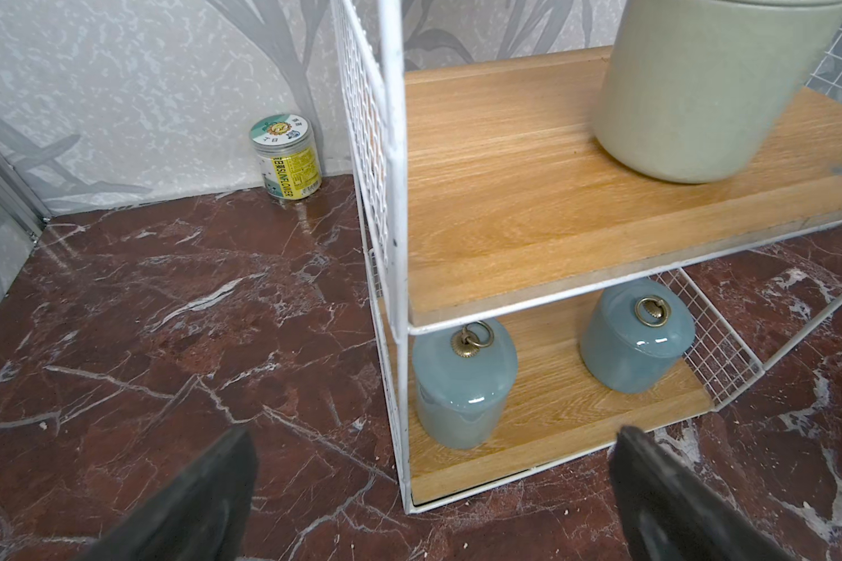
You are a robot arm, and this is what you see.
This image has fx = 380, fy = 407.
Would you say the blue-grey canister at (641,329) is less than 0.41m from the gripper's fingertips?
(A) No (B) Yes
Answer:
(B)
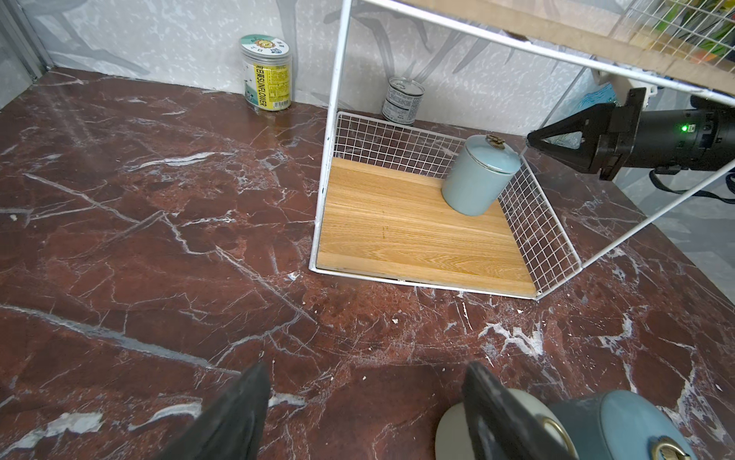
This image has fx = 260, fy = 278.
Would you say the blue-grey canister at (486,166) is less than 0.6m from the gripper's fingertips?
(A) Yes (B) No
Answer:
(A)
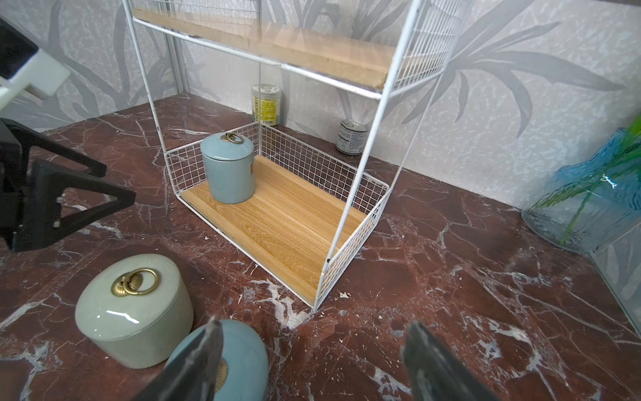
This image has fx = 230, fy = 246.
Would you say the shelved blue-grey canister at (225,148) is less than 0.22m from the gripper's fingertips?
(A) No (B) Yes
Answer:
(A)
